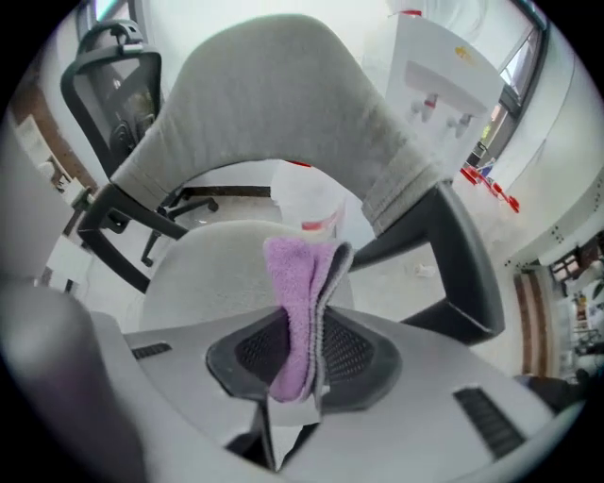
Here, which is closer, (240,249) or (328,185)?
(240,249)

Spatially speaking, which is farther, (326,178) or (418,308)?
(418,308)

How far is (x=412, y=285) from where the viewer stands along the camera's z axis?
2.080ft

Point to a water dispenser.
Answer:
(444, 67)

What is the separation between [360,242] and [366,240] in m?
0.035

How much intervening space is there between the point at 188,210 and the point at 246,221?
0.781 meters

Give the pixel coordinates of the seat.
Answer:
[208, 264]

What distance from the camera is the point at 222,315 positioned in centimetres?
19.1

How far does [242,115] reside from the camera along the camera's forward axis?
18.1cm

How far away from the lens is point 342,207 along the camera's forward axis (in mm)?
556

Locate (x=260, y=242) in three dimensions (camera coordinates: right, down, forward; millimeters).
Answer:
(-91, 9, 268)

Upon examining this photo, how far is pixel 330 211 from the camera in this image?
20.85 inches

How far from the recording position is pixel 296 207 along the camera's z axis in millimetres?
479

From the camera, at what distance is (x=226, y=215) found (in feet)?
2.869

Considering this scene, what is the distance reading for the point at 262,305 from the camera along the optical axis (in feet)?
0.672

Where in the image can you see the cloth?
[296,292]

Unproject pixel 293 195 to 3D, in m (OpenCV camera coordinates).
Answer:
(-0.042, -0.136, 0.447)

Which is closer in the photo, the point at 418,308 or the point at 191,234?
the point at 191,234

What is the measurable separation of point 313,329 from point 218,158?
1.106ft

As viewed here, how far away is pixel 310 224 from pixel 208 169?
38.1 centimetres
